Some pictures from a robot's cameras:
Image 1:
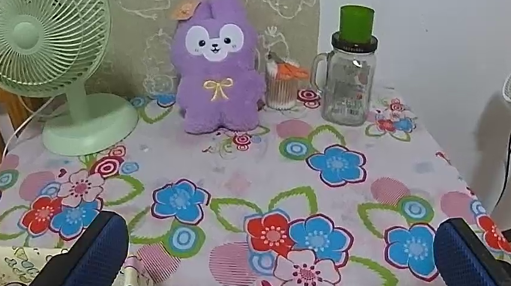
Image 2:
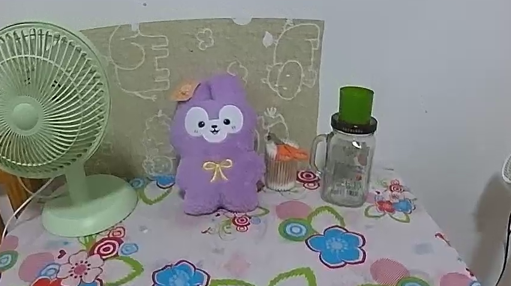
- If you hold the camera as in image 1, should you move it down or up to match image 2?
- Up
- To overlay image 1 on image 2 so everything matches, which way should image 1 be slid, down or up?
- Down
